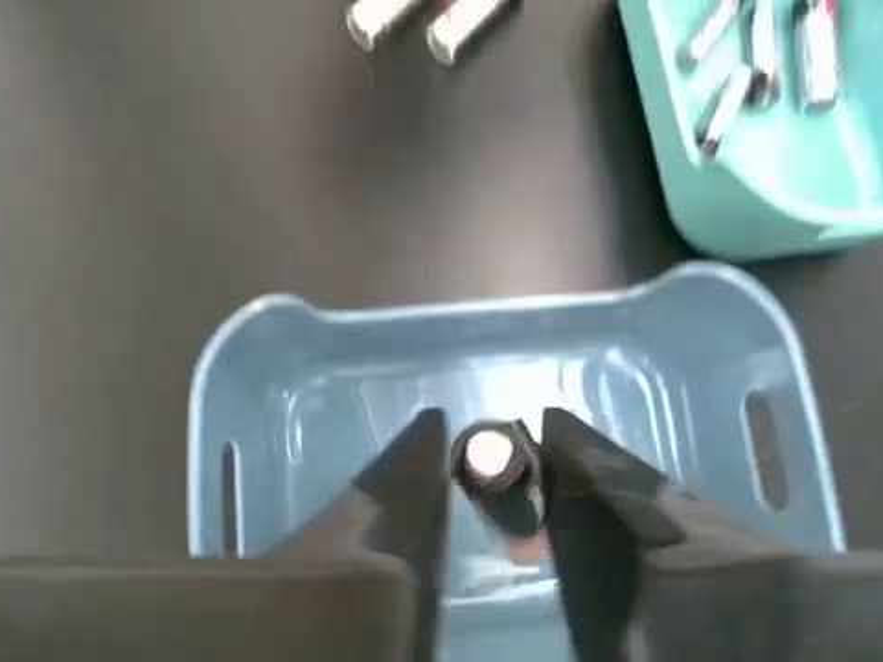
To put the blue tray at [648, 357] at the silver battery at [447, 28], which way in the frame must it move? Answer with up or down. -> Up
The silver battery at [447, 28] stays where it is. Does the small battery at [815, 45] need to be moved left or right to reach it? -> Left
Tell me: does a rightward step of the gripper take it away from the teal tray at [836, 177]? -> No
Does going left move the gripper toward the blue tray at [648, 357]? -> No
